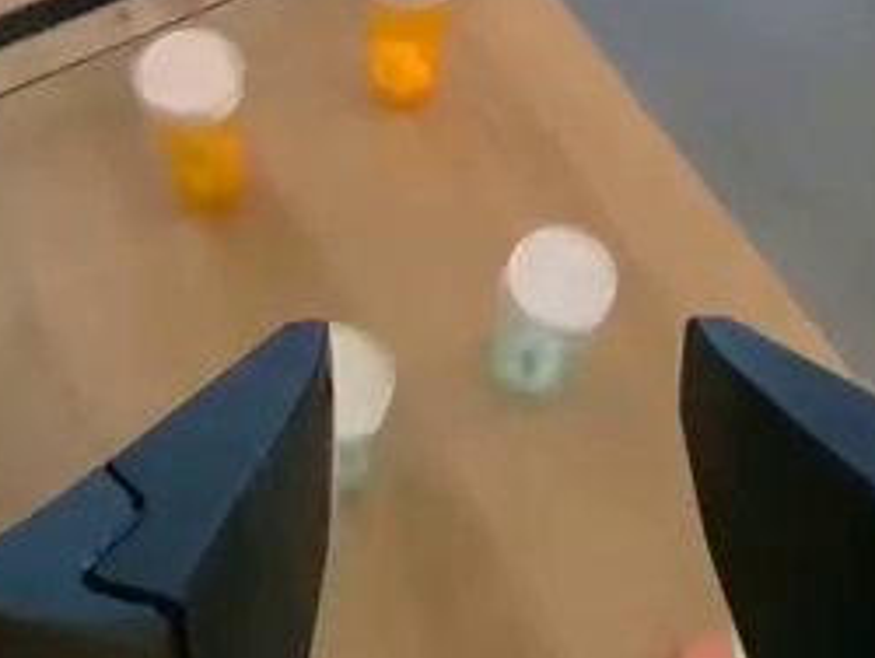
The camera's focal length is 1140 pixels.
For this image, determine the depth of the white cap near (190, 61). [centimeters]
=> Its depth is about 29.3 centimeters.
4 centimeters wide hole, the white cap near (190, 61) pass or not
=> yes
